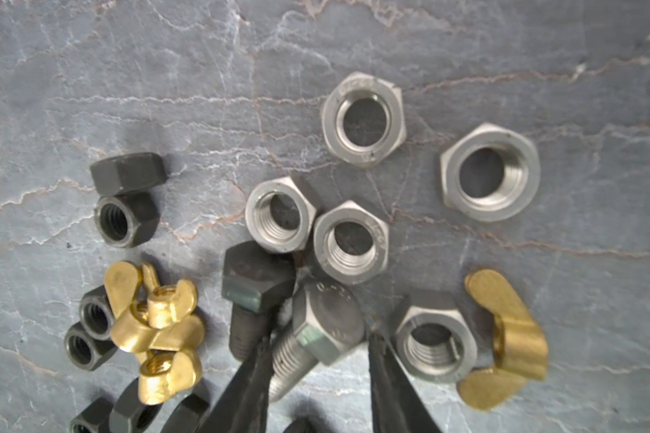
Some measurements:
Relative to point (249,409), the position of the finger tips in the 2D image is higher.
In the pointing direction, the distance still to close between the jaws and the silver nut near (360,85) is 0.8 inches.
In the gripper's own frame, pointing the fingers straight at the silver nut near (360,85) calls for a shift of 0.3 inches right and 3.2 inches up.
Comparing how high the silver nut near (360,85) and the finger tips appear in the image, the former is higher.
